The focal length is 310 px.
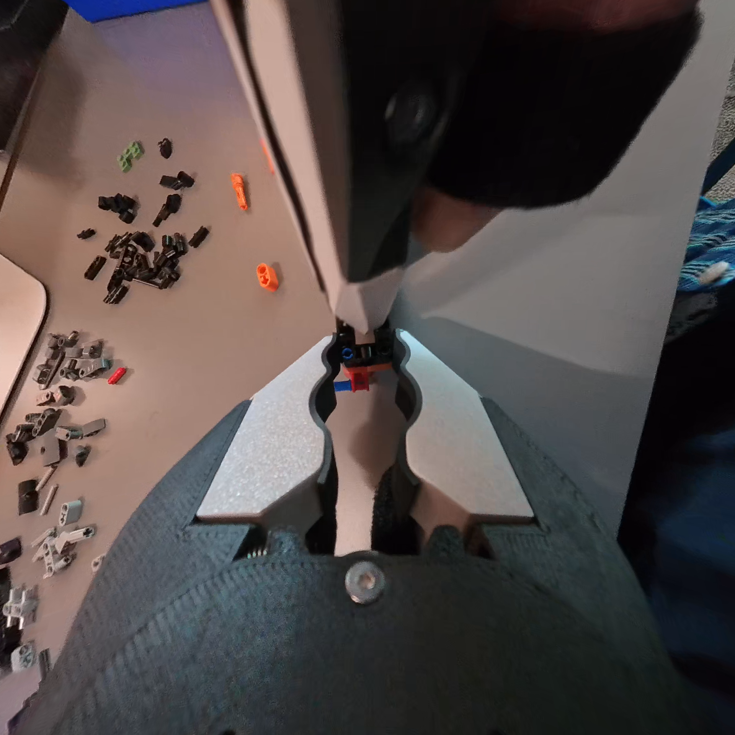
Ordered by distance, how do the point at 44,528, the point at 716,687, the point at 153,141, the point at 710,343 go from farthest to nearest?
the point at 153,141, the point at 44,528, the point at 710,343, the point at 716,687

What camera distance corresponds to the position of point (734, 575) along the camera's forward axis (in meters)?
0.085

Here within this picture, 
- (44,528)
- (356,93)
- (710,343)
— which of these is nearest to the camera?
(356,93)

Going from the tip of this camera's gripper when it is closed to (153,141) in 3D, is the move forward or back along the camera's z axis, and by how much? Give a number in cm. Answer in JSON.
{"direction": "forward", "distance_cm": 10.1}

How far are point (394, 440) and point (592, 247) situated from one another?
11.9 cm

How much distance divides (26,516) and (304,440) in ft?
1.036

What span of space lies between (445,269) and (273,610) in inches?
5.67

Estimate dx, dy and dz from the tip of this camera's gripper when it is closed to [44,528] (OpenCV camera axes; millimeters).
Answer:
(-243, 137, 80)

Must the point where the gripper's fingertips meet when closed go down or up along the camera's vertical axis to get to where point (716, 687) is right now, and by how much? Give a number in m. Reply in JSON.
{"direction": "down", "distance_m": 0.098}

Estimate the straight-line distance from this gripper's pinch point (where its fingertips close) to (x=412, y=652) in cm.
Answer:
12.2

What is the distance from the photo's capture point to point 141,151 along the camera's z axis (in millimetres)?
255

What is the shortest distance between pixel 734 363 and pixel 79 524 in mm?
368

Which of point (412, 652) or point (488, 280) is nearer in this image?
point (412, 652)

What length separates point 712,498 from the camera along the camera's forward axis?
96 millimetres

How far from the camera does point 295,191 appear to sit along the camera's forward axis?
8.6 cm

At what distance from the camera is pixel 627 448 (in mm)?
116

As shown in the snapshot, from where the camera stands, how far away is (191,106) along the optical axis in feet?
0.791

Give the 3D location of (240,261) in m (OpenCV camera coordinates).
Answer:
(-0.082, -0.069, 0.200)

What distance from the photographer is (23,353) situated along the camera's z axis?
27.1cm

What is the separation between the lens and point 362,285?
0.068 m

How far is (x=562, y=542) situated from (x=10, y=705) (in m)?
0.388

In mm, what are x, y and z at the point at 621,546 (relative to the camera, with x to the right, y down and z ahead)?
(93, 66, 113)

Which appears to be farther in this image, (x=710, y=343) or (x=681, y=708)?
(x=710, y=343)

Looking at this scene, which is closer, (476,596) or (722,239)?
(476,596)

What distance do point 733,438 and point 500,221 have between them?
4.54 inches

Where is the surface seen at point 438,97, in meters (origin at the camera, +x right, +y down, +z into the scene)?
(0.007, -0.028, 0.031)

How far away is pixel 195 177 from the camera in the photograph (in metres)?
0.228
